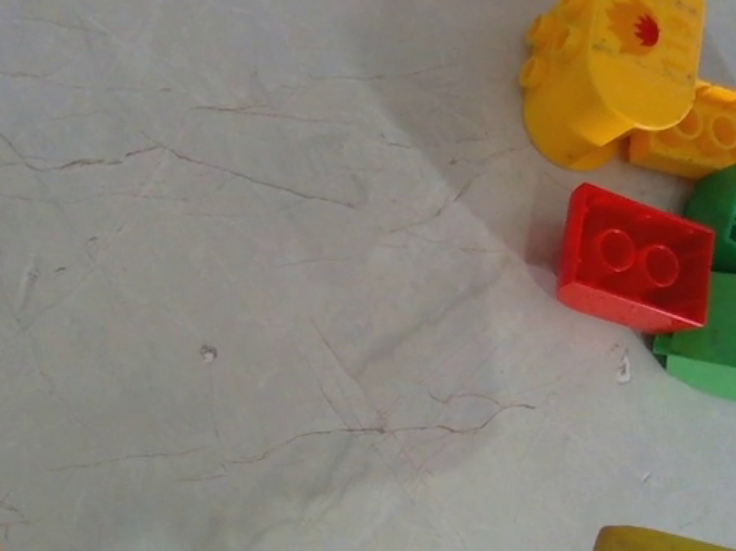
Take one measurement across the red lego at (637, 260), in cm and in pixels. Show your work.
Real size: about 3.5 cm
Edge pixels: (617, 321), (655, 209)
Size in pixels = sqrt((655 - 617)^2 + (321 - 209)^2) = 118 px
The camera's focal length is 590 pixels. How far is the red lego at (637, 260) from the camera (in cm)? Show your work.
Distance from the camera = focal length * real size / size in pixels = 590 * 3.5 / 118 = 17.5 cm
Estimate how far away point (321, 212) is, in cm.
17.5
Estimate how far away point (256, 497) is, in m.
0.159
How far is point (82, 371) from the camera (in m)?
0.153
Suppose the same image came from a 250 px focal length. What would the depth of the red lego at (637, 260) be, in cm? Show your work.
Distance from the camera = focal length * real size / size in pixels = 250 * 3.5 / 118 = 7.4 cm
